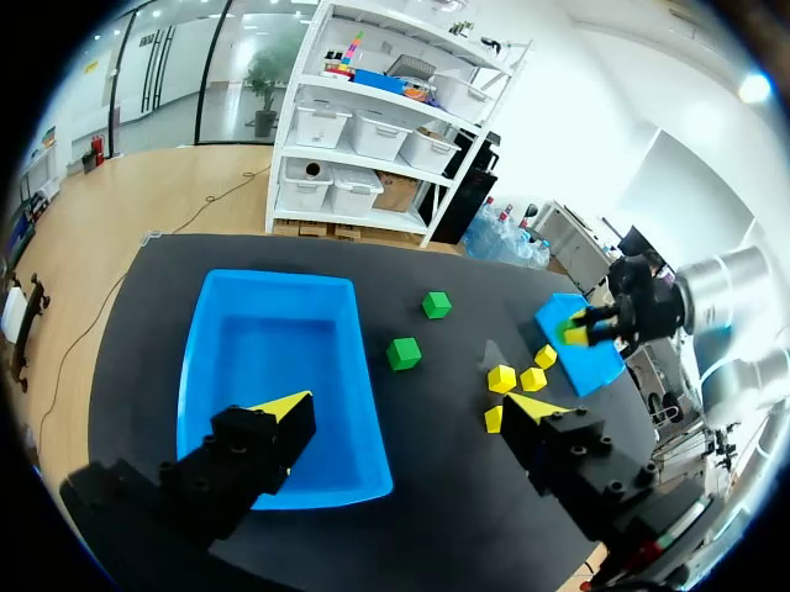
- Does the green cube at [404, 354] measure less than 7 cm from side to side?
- Yes
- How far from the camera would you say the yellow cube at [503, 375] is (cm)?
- 34.5 cm
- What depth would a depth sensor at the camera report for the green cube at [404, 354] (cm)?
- 31.2 cm
